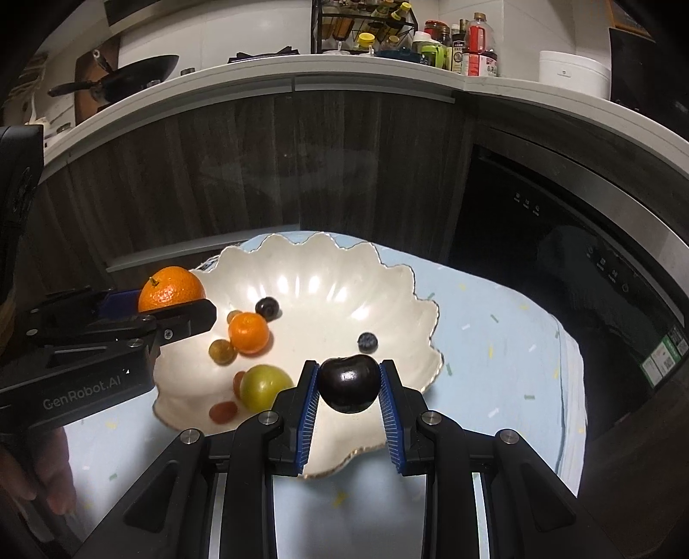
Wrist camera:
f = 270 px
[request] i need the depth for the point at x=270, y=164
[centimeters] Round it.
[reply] 49 centimeters
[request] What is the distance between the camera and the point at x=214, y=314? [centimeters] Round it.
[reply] 14 centimeters
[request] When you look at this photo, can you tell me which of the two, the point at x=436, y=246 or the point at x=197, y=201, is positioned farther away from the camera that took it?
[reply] The point at x=436, y=246
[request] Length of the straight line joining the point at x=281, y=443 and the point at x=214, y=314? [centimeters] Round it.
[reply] 10 centimeters
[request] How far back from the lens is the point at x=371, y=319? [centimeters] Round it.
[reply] 30 centimeters
